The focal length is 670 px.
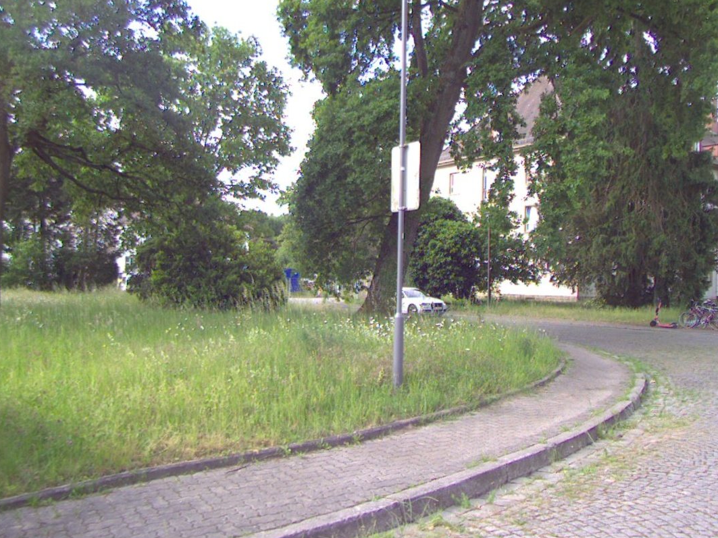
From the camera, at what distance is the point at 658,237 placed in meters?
34.2

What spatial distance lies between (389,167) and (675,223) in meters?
29.9

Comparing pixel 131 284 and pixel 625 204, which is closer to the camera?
pixel 131 284

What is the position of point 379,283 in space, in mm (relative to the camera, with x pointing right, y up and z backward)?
(665, -478, -21947)

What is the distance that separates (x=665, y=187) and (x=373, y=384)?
30320mm

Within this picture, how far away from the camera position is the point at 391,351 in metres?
7.74

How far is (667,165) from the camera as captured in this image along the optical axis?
3442cm

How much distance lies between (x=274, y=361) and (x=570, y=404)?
11.8 feet

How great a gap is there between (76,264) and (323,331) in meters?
36.1

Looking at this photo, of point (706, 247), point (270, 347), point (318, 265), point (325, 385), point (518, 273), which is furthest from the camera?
point (518, 273)

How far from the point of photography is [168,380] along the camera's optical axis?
22.1 ft

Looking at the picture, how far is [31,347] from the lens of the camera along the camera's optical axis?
8678mm

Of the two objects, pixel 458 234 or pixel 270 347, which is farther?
pixel 458 234

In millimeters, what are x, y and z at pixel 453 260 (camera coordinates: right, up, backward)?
(5602, 505, -40318)

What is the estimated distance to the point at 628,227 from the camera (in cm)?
3420

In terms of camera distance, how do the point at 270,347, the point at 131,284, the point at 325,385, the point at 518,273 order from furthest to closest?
the point at 518,273
the point at 131,284
the point at 270,347
the point at 325,385

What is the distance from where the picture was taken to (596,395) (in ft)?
29.5

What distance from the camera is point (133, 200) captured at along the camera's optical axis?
26.6 metres

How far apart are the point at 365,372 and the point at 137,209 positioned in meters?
21.8

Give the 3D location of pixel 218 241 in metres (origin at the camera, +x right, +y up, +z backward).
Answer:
(-6.10, 1.14, -28.45)

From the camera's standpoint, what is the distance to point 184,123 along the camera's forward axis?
780 inches

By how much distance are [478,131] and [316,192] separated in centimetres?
659

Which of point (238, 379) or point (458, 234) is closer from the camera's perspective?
point (238, 379)
